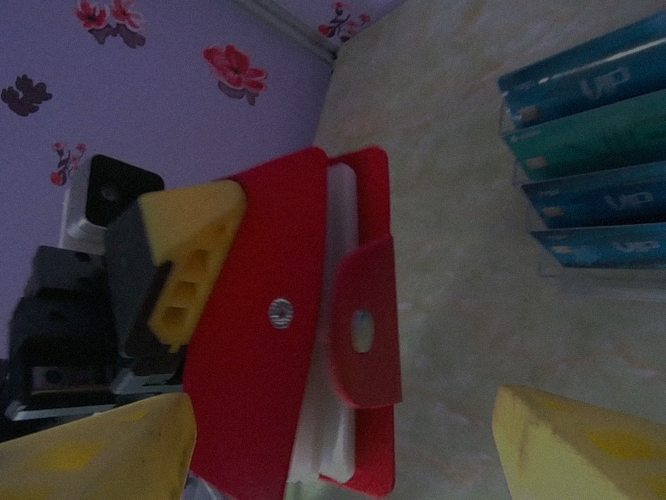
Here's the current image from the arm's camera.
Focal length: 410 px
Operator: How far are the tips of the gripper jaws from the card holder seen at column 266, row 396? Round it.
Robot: About 4 cm.
